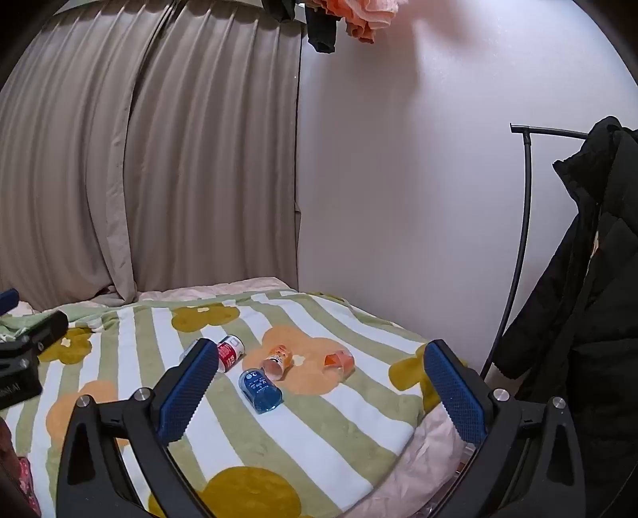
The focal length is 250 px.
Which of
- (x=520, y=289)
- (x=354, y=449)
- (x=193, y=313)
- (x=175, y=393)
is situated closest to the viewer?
(x=175, y=393)

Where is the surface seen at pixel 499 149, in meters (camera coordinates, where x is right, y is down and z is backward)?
(0.547, -0.364, -0.550)

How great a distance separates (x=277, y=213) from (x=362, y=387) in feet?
3.488

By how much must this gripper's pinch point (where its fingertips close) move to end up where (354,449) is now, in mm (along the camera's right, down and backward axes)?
(49, 257, -182)

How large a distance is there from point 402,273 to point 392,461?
683 millimetres

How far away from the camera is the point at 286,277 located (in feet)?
4.445

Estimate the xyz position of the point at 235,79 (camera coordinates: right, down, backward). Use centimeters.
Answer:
(-49.9, -107.0, -103.1)

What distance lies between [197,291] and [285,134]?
98.5 cm

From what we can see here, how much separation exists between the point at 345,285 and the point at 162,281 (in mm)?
882

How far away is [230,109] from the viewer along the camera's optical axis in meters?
1.061

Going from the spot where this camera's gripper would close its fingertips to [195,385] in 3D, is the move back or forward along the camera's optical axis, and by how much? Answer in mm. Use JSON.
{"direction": "back", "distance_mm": 49}

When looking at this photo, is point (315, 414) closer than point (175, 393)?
No

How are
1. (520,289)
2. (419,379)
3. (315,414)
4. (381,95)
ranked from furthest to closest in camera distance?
1. (381,95)
2. (520,289)
3. (419,379)
4. (315,414)

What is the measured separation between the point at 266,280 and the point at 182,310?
0.535 metres

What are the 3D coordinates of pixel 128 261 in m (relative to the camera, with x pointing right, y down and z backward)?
(-0.750, -0.019, -0.725)

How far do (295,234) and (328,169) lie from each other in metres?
0.400

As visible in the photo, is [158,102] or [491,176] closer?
[491,176]

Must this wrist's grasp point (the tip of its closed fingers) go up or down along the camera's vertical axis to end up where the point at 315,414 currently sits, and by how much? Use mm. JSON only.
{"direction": "down", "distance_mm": 234}

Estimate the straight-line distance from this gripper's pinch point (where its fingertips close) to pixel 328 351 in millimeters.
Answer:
494

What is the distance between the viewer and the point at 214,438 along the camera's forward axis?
0.309 m

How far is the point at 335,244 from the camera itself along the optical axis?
1.136m

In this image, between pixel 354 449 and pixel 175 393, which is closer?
pixel 175 393

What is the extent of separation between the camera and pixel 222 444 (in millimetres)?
298

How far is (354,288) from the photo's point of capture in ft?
3.499

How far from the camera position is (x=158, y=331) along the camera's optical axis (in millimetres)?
602

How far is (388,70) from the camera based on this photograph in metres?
0.794

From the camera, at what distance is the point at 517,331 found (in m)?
0.438
